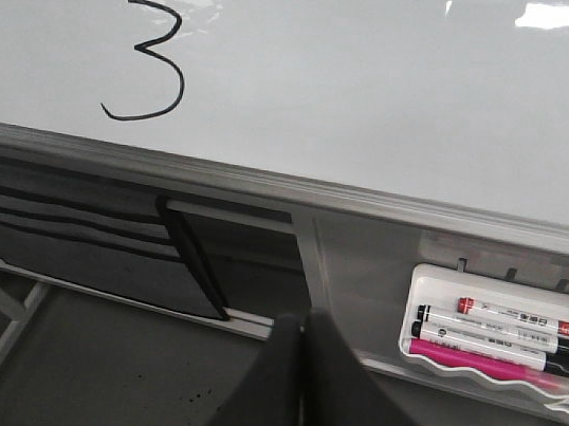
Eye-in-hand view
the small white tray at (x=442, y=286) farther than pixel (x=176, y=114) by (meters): 0.078
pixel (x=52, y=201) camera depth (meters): 0.574
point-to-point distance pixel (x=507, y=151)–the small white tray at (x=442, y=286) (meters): 0.180
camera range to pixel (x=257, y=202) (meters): 0.392
